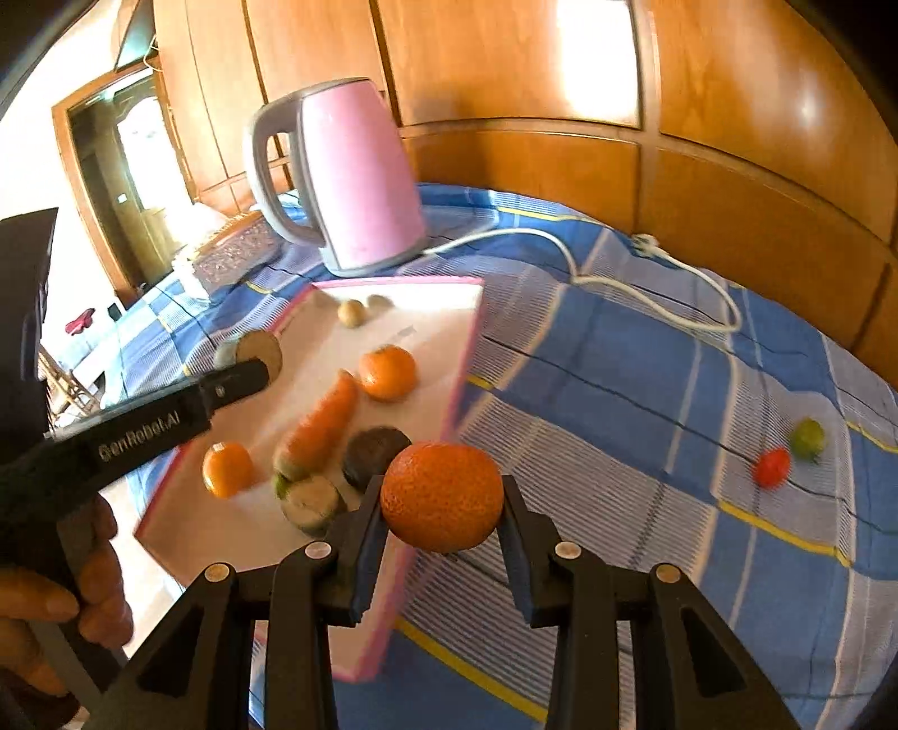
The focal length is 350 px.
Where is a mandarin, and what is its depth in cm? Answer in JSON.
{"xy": [441, 492], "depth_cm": 9.1}
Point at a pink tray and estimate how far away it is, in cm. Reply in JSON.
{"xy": [188, 528], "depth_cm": 18.1}
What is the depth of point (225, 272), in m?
0.441
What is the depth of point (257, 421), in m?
0.242
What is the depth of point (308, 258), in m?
0.467
